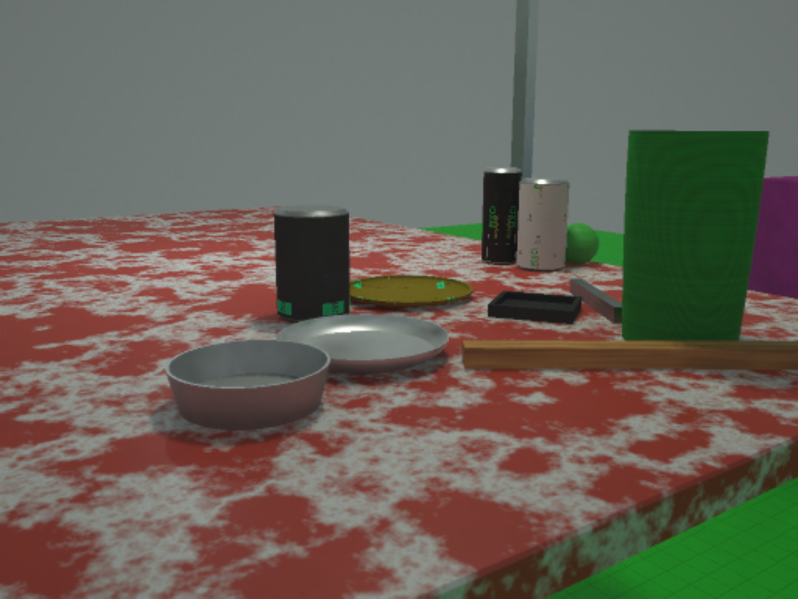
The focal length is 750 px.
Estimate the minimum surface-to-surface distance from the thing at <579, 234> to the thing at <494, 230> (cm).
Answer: 5.3 centimetres
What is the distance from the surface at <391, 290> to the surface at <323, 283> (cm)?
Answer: 16.4 centimetres
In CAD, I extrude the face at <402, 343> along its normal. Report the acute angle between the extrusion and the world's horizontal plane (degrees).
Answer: 90 degrees
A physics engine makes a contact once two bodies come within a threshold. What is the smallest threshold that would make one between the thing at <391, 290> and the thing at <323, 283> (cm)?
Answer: 2.1 centimetres
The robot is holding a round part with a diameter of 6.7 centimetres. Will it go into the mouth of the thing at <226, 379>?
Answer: yes
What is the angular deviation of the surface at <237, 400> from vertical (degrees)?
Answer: 12 degrees
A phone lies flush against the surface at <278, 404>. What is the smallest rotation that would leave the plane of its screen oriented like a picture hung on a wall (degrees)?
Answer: 13 degrees
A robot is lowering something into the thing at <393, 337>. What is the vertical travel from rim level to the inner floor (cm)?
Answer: 1.3 centimetres
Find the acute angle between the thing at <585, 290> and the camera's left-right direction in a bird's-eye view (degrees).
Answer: 86 degrees
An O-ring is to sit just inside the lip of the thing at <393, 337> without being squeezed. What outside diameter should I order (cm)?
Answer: 14.3 centimetres
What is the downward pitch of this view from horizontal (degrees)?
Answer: 13 degrees
